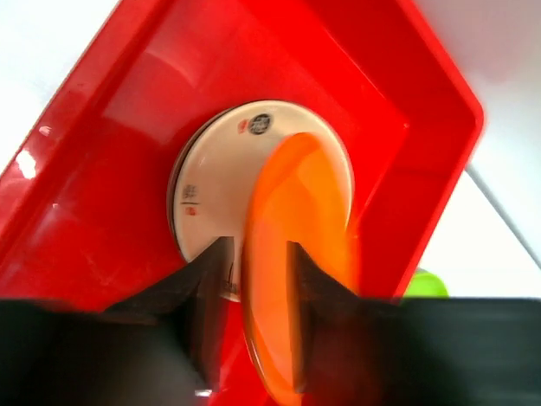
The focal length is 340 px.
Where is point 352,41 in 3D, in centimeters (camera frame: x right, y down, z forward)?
(7.2, -14.2, 30.0)

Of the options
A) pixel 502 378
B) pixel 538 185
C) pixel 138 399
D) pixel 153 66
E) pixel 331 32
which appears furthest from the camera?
pixel 538 185

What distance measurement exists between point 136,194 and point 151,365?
188 millimetres

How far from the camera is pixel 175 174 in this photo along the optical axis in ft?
0.760

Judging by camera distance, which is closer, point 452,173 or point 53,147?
point 53,147

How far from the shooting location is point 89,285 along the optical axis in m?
0.238

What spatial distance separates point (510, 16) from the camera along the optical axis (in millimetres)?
242

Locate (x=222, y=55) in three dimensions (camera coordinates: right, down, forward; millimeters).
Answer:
(-37, -113, 262)

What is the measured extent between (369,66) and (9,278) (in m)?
0.328

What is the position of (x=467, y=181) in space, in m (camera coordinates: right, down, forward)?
(0.266, -0.029, 0.455)

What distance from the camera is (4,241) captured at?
0.163 metres

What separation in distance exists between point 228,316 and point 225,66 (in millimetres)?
208

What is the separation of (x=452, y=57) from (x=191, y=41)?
225mm

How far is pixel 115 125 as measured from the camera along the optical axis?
0.232 metres

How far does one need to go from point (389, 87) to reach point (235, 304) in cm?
25.0

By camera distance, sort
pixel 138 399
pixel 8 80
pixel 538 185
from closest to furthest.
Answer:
pixel 138 399 < pixel 8 80 < pixel 538 185

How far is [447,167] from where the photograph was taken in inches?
12.39

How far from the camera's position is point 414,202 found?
322 millimetres

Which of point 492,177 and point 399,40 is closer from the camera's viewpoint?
point 399,40

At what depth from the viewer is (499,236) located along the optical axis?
0.519m

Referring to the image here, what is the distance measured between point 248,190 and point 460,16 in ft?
0.696

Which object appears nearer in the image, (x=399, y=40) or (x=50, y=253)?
(x=50, y=253)

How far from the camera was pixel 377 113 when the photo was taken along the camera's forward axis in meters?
0.348
